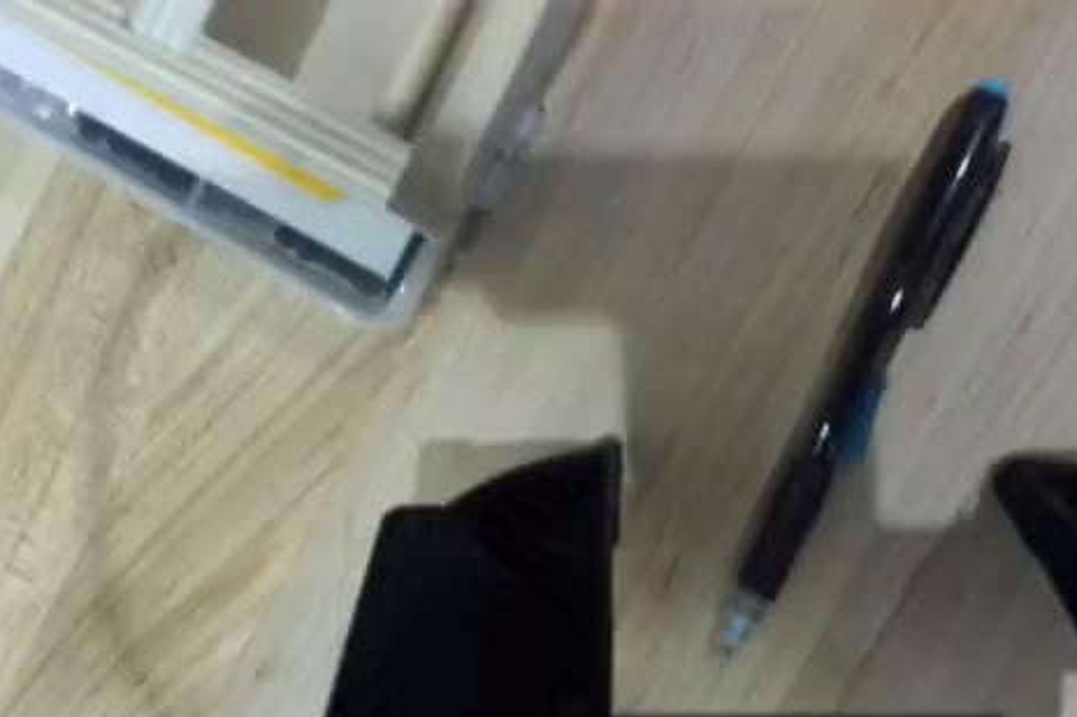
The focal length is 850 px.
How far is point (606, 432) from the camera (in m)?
0.204
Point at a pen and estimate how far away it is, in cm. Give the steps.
Pixel: (934, 221)
Opposite edges: (722, 642), (1002, 82)
Span in pixels = √((1002 − 722)² + (642 − 82)²) = 626 px
Actual span ≈ 14.7 cm
Distance from the camera = focal length × actual span / span in pixels = 850 × 14.7 / 626 = 20.0 cm
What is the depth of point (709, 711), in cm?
21.1
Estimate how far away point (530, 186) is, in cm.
19.9
